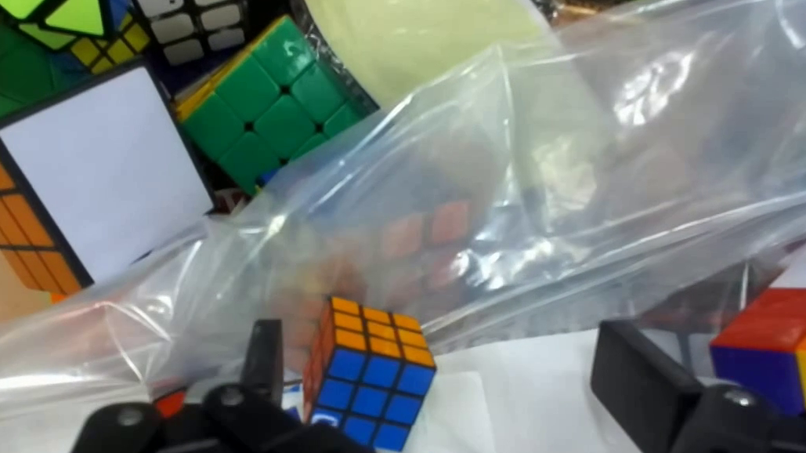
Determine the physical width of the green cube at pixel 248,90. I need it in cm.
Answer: 1.8
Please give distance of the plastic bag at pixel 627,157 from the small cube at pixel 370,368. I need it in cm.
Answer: 10.5
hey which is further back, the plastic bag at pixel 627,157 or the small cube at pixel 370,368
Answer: plastic bag
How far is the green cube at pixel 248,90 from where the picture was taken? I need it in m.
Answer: 0.209
